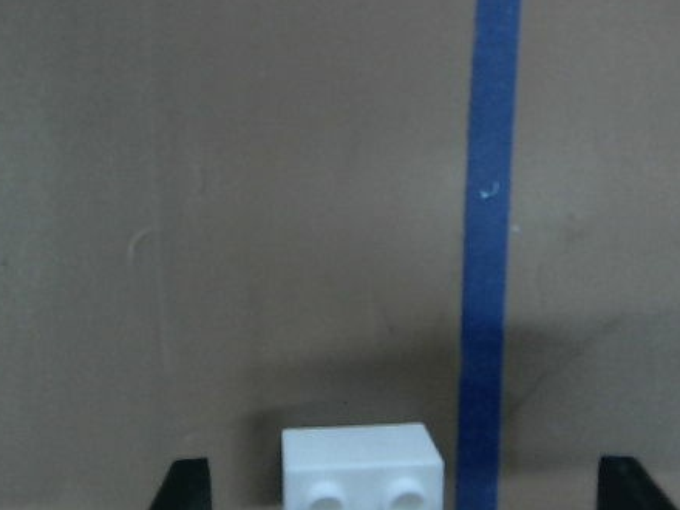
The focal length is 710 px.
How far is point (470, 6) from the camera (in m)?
0.159
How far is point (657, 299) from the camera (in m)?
0.172
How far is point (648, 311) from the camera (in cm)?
17.2
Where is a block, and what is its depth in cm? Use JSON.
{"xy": [360, 482], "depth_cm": 14.7}
